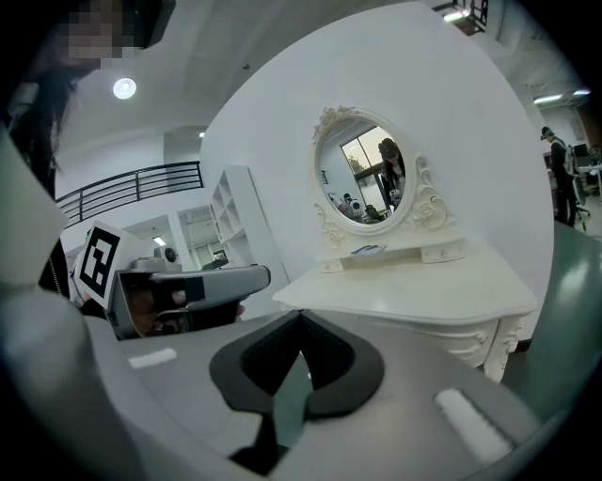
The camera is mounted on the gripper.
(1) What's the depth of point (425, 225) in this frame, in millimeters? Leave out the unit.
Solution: 493
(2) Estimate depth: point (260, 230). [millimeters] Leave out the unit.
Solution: 1311
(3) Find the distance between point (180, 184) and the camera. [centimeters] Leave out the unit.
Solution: 251.1
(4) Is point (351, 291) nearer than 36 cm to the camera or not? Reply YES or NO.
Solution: NO
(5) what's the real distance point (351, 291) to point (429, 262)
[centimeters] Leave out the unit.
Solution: 32.7
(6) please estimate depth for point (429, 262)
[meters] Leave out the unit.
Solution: 0.431
